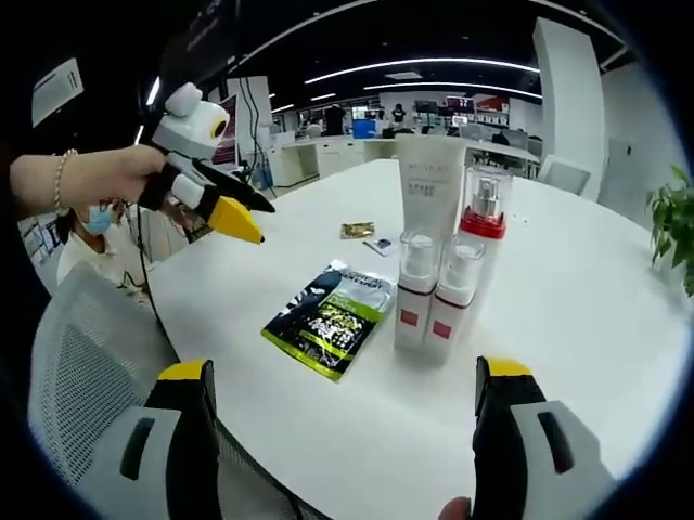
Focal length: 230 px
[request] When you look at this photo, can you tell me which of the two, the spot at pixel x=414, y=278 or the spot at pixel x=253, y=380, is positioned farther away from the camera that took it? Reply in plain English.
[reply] The spot at pixel x=253, y=380 is the more distant one.
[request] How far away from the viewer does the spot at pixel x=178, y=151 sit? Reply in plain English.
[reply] It's about 16.6 centimeters away.
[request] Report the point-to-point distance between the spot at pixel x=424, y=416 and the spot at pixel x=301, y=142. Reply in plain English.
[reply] That's roughly 362.6 centimeters.
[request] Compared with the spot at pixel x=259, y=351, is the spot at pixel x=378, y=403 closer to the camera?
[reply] yep
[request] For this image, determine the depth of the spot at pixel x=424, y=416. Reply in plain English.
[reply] Around 15.1 centimeters.
